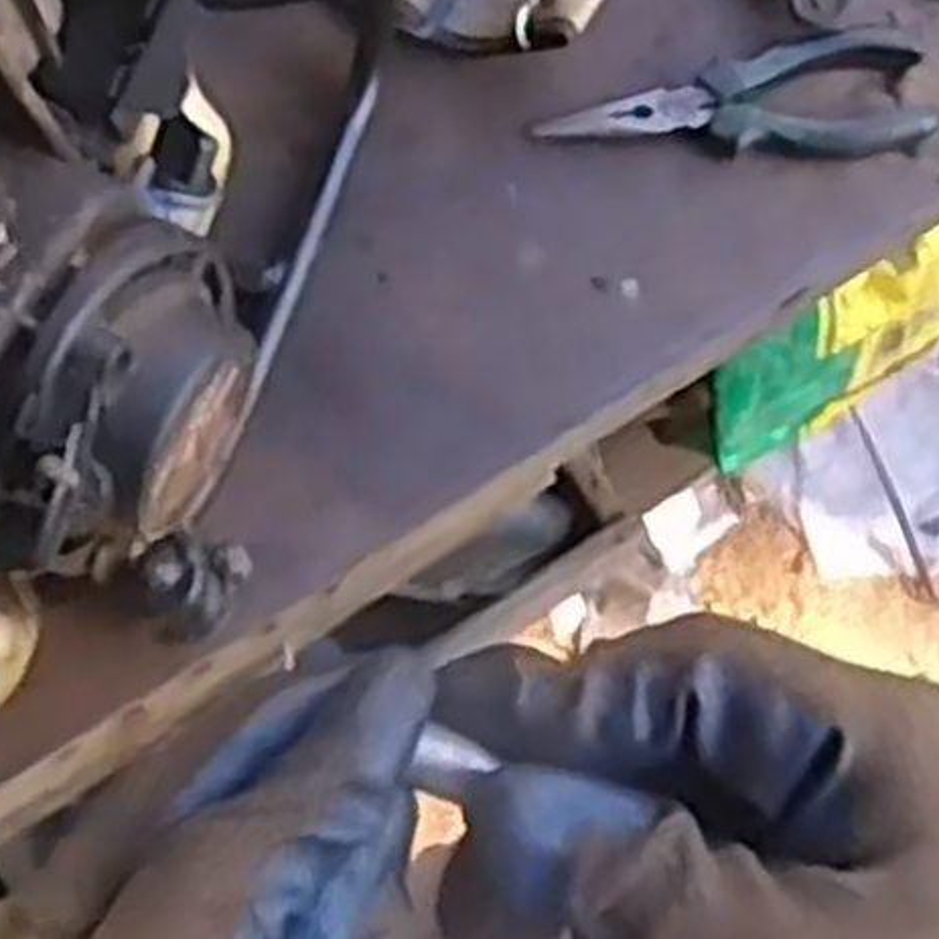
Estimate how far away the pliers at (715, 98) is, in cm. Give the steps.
Edge pixels: (533, 131), (903, 88)
Physical size across the view ≈ 15.0 cm
Size in the image = √((903 - 533)² + (131 - 88)²) = 372 px
Focal length ≈ 1620 px
Depth = focal length × physical size / size in the image = 1620 × 15.0 / 372 = 65.3 cm
